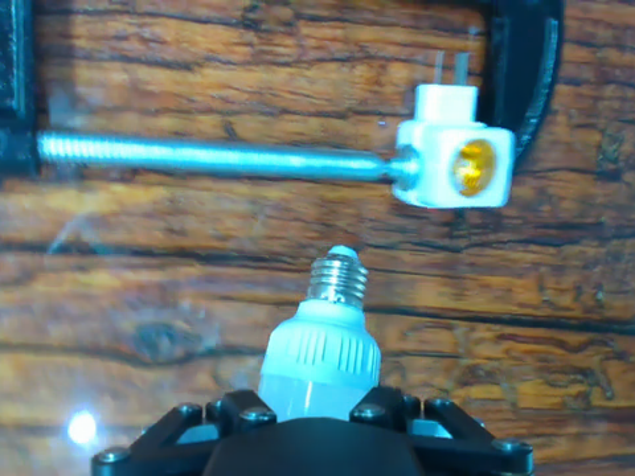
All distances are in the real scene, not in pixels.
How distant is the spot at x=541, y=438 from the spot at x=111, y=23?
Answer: approximately 35.7 centimetres
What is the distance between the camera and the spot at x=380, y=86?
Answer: approximately 31.4 centimetres
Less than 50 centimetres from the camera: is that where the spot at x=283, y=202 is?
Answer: yes
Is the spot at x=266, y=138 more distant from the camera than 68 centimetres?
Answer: no
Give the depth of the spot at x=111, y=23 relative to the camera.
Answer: approximately 27.2 centimetres
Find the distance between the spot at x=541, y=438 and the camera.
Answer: approximately 39.8 centimetres
